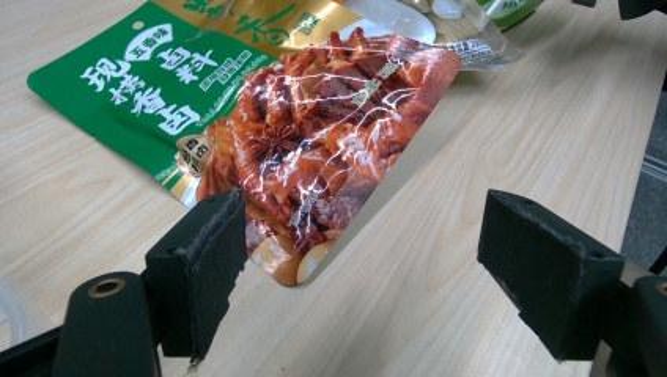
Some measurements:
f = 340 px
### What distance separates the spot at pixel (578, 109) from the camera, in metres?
0.239

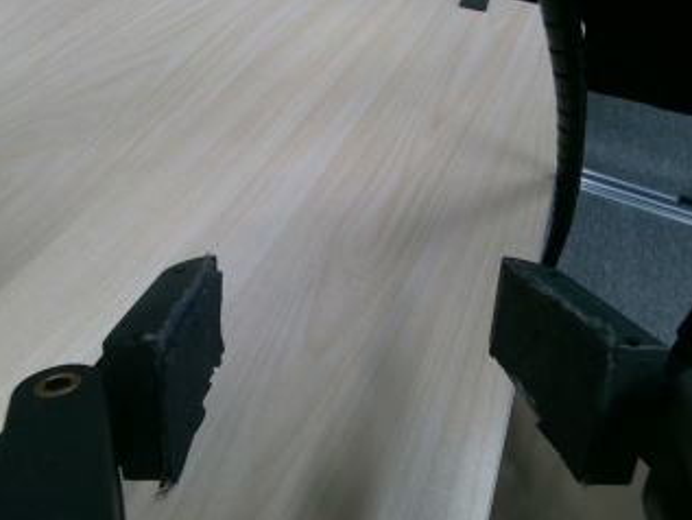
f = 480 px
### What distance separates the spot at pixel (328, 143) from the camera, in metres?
0.245

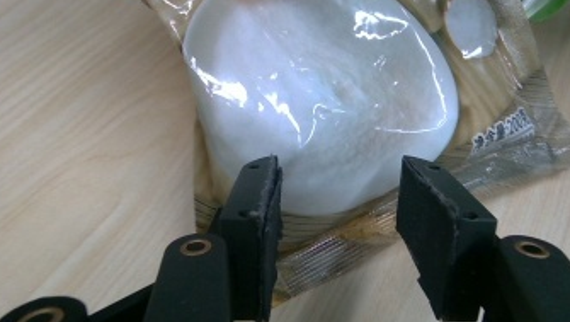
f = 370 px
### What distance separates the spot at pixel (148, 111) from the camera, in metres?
0.161

